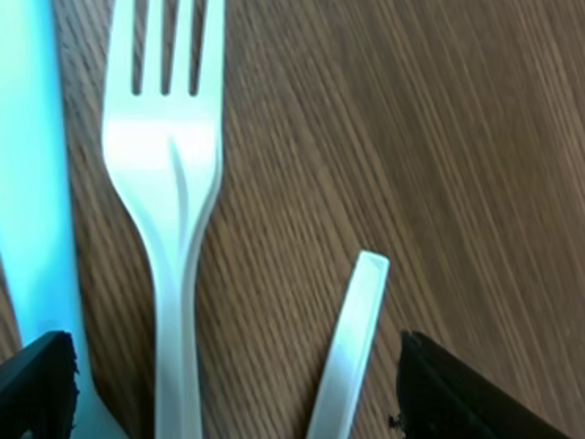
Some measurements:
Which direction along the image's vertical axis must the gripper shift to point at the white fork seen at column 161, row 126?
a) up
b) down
a
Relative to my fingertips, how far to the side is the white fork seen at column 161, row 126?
Left by 1.6 centimetres.
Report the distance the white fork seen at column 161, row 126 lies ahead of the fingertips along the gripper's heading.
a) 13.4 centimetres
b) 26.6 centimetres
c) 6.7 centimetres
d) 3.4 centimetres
d
